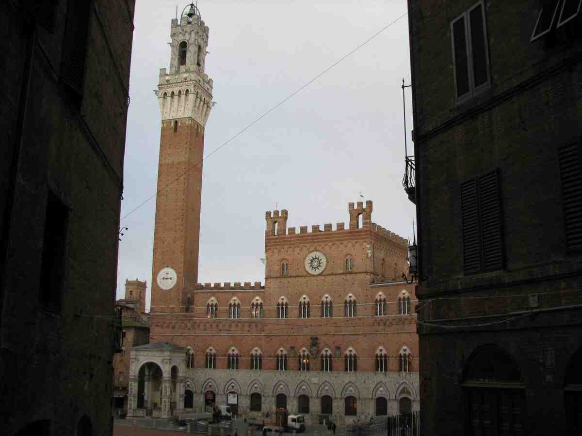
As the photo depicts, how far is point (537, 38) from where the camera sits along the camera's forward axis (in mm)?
8688

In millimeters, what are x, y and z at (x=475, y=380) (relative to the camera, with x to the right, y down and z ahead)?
(2931, 2591, 9430)

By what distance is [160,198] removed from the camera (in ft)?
170

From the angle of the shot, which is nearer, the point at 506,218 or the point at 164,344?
the point at 506,218

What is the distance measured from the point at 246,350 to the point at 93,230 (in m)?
37.1

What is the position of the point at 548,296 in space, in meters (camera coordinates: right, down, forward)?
(3.59, 1.09, 8.27)

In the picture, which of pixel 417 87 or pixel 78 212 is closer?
pixel 78 212

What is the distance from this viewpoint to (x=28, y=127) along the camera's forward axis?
6.97m

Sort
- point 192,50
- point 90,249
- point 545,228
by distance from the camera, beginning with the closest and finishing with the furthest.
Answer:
point 545,228 < point 90,249 < point 192,50

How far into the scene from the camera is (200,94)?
2142 inches

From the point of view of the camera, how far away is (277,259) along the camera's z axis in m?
47.8

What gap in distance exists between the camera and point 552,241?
838cm

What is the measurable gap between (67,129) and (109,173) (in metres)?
3.39

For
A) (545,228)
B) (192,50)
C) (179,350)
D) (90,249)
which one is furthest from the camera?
(192,50)

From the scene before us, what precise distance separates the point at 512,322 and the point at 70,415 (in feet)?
22.8

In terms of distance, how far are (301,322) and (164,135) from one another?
21431mm

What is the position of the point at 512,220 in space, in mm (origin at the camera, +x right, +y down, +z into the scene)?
(3434, 41, 9164)

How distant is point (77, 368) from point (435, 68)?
27.6 ft

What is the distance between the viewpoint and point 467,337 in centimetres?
966

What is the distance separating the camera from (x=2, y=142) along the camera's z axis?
6336mm

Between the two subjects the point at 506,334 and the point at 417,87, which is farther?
the point at 417,87

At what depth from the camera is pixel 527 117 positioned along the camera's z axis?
9008 millimetres

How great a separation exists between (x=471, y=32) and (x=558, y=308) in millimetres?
5123
